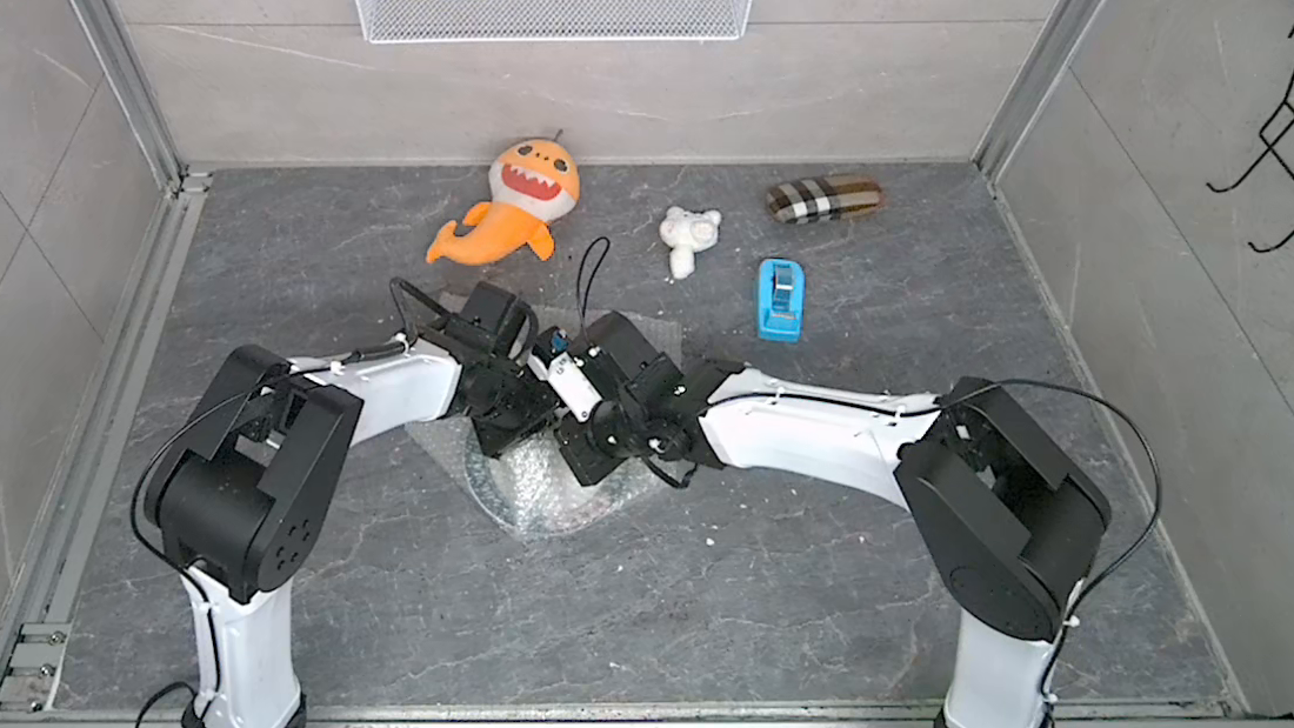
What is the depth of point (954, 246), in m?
1.144
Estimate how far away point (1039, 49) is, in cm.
110.1
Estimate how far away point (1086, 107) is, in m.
1.068
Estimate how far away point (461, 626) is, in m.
0.836
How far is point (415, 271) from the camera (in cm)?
111.5
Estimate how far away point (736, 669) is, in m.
0.810
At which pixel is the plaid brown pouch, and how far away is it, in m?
(814, 200), 1.143 m
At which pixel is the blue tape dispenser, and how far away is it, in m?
(782, 279), 1.042 m
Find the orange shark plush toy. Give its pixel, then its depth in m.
(533, 180), 1.095 m
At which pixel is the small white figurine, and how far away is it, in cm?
(685, 233), 110.9 cm
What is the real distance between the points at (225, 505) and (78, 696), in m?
0.463
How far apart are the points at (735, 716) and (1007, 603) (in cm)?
39.9
